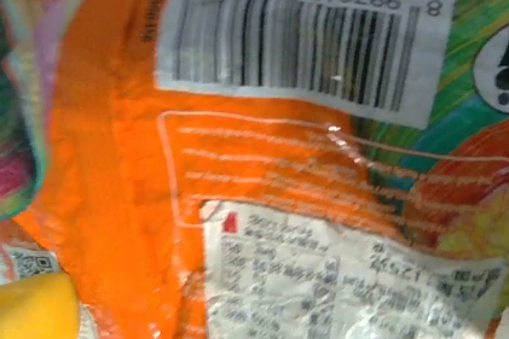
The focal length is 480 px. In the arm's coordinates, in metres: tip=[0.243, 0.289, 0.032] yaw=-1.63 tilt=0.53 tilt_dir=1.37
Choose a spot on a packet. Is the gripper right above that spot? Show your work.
Packet: pixel (285, 135)
Going straight down, the gripper lands at: (294, 297)
Gap right in the image ≈ 0.006 m
Gap up in the image ≈ 0.041 m
Image right, in the arm's axes = (cos(yaw), sin(yaw)) = (cos(-1.63), sin(-1.63)) = (-0.059, -0.998)
Image up, in the arm's axes = (-sin(yaw), cos(yaw)) = (0.998, -0.059)
Move = gap right × image right + gap up × image up = 0.006 × (-0.059, -0.998) + 0.041 × (0.998, -0.059) = (0.041, -0.008) m
Target = tip + move = (0.243, 0.289) + (0.041, -0.008) = (0.284, 0.281) m
Distance to move = √(0.041² + (-0.008)²) = 0.042 m
Lined up (within 0.02 m)? 0.042 ≥ 0.02, so no
